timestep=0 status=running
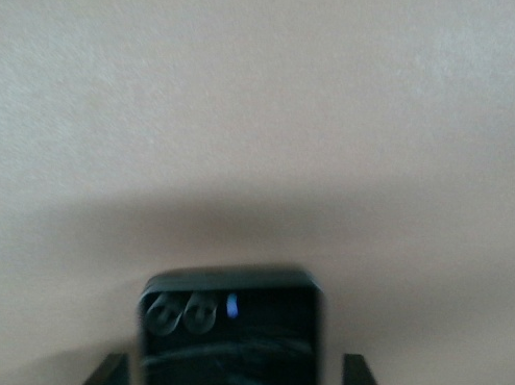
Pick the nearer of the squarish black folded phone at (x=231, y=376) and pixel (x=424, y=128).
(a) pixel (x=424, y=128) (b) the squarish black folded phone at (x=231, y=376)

(b)

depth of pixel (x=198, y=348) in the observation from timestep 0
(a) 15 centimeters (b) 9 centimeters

(a)

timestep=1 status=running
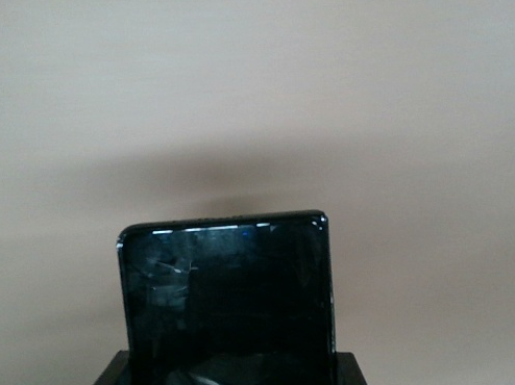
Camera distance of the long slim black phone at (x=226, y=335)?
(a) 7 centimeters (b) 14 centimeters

(b)

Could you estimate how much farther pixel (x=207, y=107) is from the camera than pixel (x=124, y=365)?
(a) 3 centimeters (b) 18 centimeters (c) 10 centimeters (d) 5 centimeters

(c)

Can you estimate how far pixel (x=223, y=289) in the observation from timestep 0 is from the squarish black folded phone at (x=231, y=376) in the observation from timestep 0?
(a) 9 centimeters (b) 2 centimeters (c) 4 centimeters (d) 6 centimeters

(c)

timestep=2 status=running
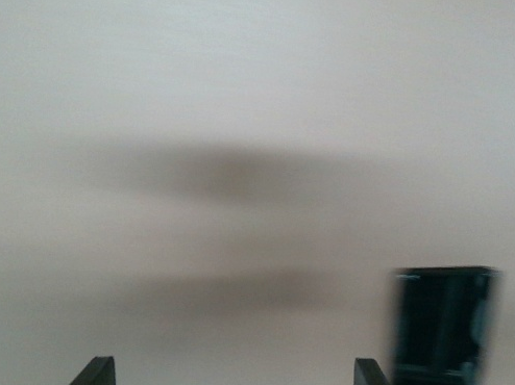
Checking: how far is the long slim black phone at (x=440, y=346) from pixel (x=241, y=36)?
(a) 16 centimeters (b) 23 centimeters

(b)

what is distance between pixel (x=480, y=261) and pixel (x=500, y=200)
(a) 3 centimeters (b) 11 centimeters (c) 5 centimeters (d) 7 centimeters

(c)

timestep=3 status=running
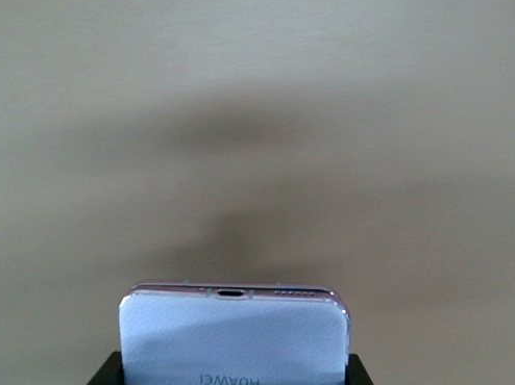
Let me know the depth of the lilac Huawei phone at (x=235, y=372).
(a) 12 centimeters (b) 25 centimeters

(a)

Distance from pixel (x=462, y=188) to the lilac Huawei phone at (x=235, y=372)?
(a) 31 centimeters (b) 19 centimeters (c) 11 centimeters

(b)

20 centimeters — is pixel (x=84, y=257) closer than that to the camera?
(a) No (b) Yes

(a)

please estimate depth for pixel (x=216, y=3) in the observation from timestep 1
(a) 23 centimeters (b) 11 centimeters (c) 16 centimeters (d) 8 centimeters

(a)

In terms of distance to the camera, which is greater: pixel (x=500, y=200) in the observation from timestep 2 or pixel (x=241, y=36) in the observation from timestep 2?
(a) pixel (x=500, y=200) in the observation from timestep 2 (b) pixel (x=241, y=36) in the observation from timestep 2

(a)

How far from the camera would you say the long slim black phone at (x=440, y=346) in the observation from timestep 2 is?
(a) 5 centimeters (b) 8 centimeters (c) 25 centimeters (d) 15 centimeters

(c)

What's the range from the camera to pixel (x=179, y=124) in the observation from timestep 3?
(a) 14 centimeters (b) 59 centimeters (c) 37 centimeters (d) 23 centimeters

(d)

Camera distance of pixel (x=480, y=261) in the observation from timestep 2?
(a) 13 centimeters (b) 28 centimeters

(b)

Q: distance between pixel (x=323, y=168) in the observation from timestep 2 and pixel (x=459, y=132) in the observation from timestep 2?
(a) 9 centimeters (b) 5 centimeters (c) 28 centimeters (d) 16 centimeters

(a)

